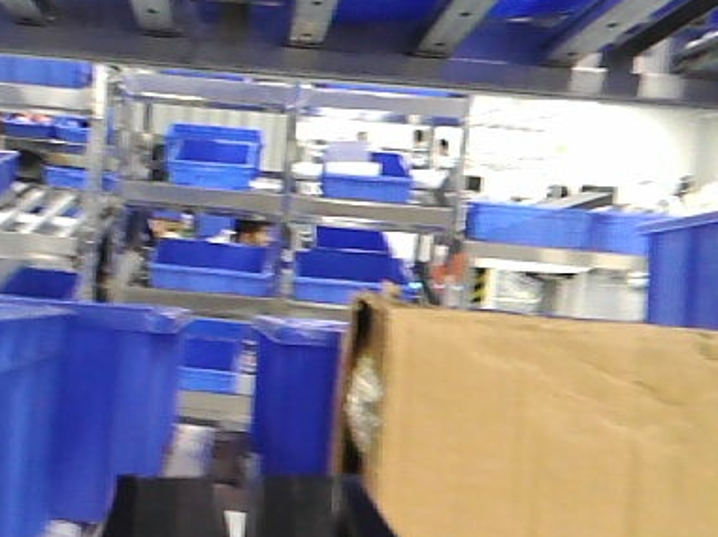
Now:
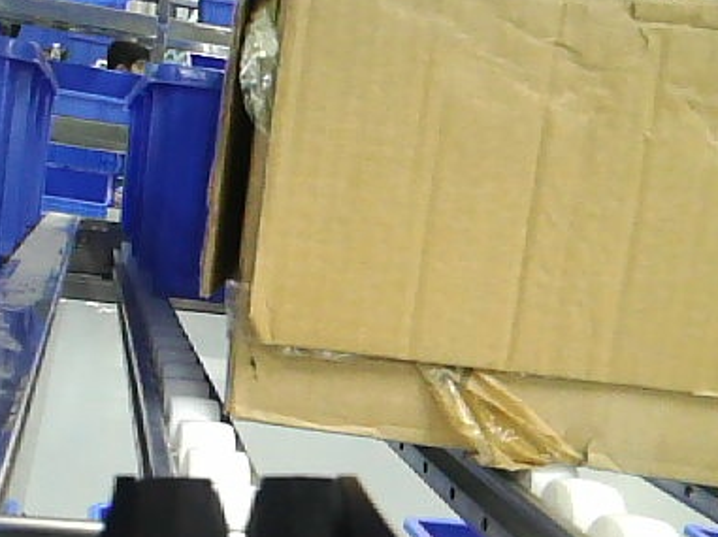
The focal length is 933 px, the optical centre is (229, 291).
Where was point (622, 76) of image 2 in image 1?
[702, 411]
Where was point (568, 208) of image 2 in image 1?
[663, 533]
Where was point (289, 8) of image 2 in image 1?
[389, 360]
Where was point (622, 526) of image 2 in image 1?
out of view
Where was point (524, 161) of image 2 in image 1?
[616, 490]
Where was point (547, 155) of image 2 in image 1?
[637, 485]
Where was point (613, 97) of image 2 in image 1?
[695, 430]
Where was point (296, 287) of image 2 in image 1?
out of view
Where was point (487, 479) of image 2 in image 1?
out of view
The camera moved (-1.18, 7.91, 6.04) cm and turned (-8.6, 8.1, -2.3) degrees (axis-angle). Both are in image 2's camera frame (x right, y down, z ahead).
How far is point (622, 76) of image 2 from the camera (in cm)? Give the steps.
Match in image 1: (702, 411)
Lens distortion: small
Corrected for the turn = (702, 411) rotated by (8.6, -8.1, 2.3) degrees = (541, 282)
Disparity in y = 282 - 76 = 206 px
Pixels from centre = 282 - 291 = -9 px
Depth = (focal length * move down - pixels from centre * move ahead) / disparity = (933 * 7.91 - (-9) * 6.04) / 206 = (7380.03 - (-54.36)) / 206 = 7434.39 / 206 = 36.1 cm
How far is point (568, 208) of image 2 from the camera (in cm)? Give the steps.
Match in image 1: (663, 533)
Lens distortion: small
Corrected for the turn = (663, 533) rotated by (8.6, -8.1, 2.3) degrees = (496, 393)
Disparity in y = 393 - 208 = 185 px
Pixels from centre = 393 - 291 = 102 px
Depth = (focal length * move down - pixels from centre * move ahead) / disparity = (933 * 7.91 - 102 * 6.04) / 185 = (7380.03 - 616.08) / 185 = 6763.95 / 185 = 36.6 cm
